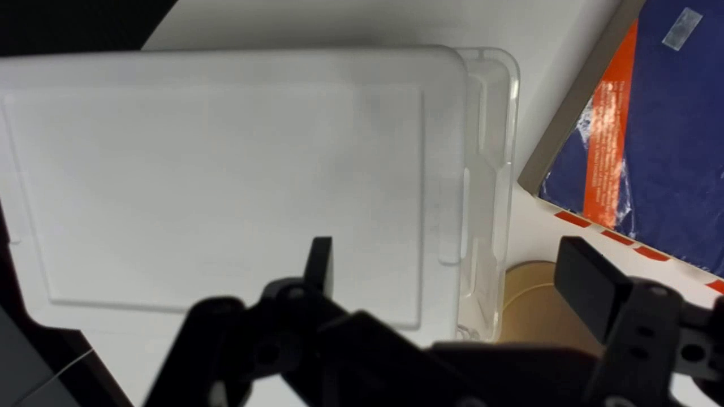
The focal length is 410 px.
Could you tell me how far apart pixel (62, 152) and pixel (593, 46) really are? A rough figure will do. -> 0.41 m
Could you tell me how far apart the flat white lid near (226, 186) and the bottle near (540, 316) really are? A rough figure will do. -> 0.26 m
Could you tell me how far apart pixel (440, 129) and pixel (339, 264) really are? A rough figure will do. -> 0.11 m
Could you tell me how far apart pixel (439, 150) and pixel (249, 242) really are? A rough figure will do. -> 0.14 m
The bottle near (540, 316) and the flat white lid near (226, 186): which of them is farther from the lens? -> the bottle
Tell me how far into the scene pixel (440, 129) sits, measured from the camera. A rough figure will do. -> 0.25 m
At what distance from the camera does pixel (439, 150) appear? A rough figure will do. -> 0.25 m
